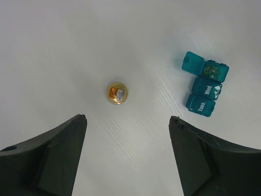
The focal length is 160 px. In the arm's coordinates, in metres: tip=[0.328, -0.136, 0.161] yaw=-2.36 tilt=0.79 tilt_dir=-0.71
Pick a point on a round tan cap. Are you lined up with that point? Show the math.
Round tan cap: at (117, 93)
Spot straight below the gripper: (134, 102)
Gap right in the picture: about -0.028 m
Gap up in the picture: about 0.016 m
Picture right, in the arm's axes = (cos(yaw), sin(yaw)) = (cos(-2.36), sin(-2.36)) = (-0.710, -0.704)
Picture up, in the arm's axes = (-sin(yaw), cos(yaw)) = (0.704, -0.710)
Move = gap right * picture right + gap up * picture up = -0.028 * (-0.710, -0.704) + 0.016 * (0.704, -0.710) = (0.031, 0.008) m
Goal = tip + move = (0.328, -0.136) + (0.031, 0.008) = (0.359, -0.128) m
Distance to move = sqrt(0.031^2 + 0.008^2) = 0.032 m
Lined up (within 0.02 m)? 0.032 >= 0.02, so no
